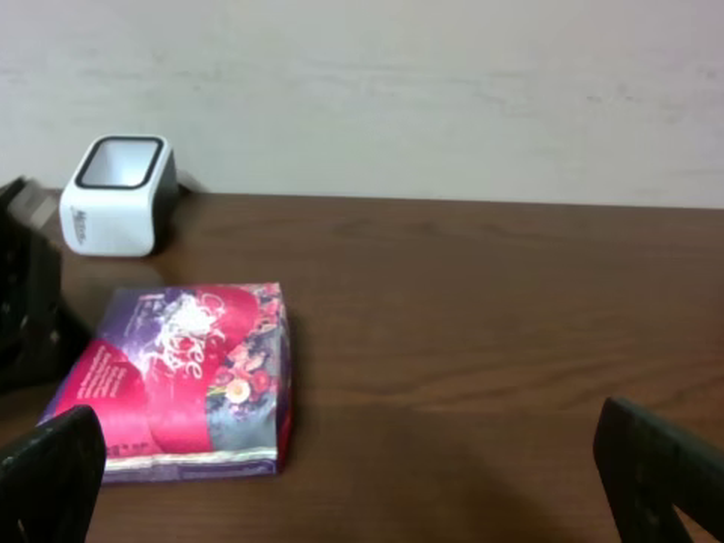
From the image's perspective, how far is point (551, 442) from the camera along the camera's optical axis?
11.58 inches

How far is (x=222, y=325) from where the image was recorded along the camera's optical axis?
27.8cm

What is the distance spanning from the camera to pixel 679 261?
48.9 centimetres

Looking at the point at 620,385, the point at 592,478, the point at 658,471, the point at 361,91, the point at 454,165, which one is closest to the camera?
the point at 658,471

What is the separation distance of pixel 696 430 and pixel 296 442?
24.4 centimetres

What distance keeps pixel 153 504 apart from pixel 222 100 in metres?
0.425

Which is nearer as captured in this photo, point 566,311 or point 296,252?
point 566,311

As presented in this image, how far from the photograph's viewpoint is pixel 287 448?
0.928 feet

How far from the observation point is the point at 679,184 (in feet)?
1.945

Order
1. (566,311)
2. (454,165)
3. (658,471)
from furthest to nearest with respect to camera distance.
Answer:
(454,165) > (566,311) > (658,471)

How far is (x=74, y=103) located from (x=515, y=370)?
53.5 cm

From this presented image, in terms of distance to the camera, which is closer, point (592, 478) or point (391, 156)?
point (592, 478)

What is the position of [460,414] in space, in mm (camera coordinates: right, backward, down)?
(62, -310, 90)

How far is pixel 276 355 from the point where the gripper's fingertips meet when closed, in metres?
0.173

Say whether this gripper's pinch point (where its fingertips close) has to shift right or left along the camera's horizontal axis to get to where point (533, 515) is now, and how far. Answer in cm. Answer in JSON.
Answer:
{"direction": "right", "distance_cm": 9.2}

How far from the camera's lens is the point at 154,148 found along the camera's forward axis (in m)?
0.479

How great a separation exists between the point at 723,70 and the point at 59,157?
0.747m

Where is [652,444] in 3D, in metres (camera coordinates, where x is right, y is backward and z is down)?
(0.046, -0.080, 0.028)

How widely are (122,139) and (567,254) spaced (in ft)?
1.519

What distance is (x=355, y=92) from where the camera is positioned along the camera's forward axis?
0.533 meters

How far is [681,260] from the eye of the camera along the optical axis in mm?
492

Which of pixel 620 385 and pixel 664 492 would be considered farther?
pixel 620 385

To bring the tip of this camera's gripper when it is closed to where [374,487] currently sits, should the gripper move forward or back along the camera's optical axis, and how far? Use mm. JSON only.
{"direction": "forward", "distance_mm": 168}

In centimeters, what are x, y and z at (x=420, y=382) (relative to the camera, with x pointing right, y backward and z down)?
(3.9, -33.3, 7.5)

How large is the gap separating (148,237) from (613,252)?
0.452 meters

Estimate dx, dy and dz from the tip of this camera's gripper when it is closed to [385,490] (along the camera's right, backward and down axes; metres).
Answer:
(0.017, -0.168, 0.083)

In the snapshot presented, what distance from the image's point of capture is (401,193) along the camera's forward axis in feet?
1.950
